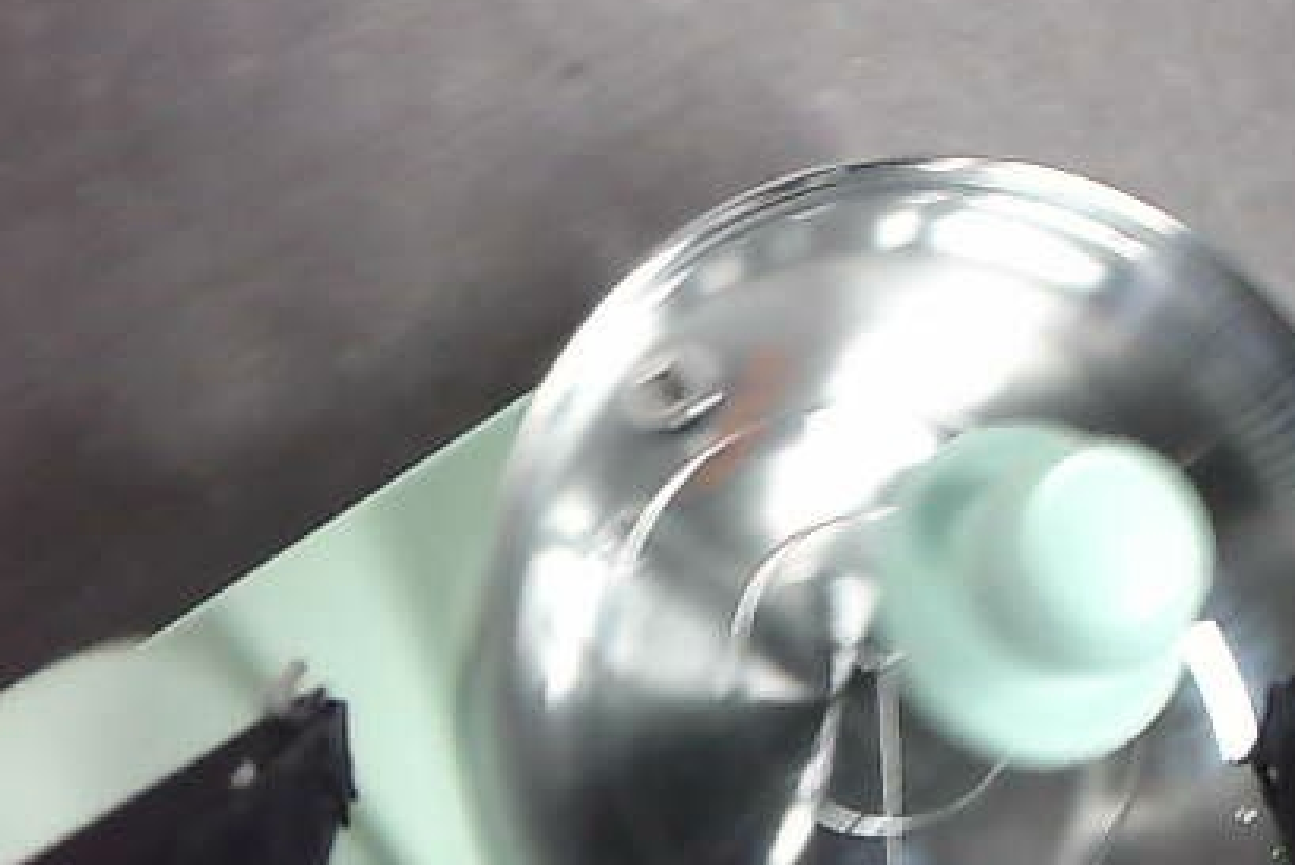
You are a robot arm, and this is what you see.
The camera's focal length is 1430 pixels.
Would a ruler show the knob as wider than 1.9 centimetres? Write 1 for yes and 0 for no.
1
How far is the knob from where the picture was taken?
18.7 centimetres.
